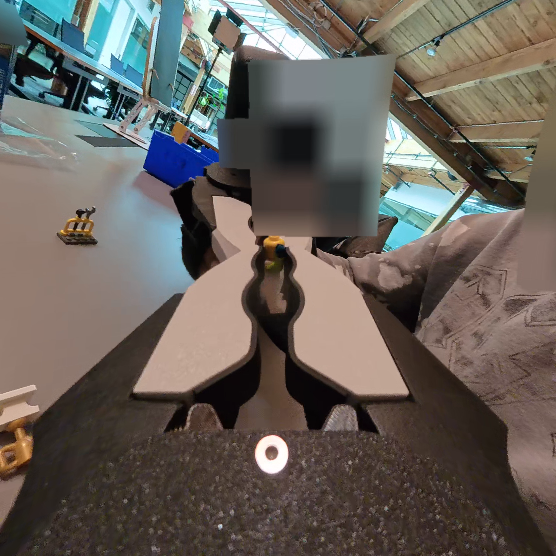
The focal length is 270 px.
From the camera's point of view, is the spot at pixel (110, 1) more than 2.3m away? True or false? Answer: true
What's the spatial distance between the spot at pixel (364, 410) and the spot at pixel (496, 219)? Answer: Taking depth into account, the spot at pixel (364, 410) and the spot at pixel (496, 219) are 0.40m apart.
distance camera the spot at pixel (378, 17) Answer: Along the camera's viewing axis, the spot at pixel (378, 17) is 3.69m out.
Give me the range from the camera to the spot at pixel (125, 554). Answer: The estimated depth of the spot at pixel (125, 554) from the camera is 0.04m.
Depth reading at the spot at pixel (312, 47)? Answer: Judging by eye, the spot at pixel (312, 47) is 4.38m from the camera.
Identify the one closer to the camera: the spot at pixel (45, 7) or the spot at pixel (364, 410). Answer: For the spot at pixel (45, 7) versus the spot at pixel (364, 410), closer to the camera is the spot at pixel (364, 410).
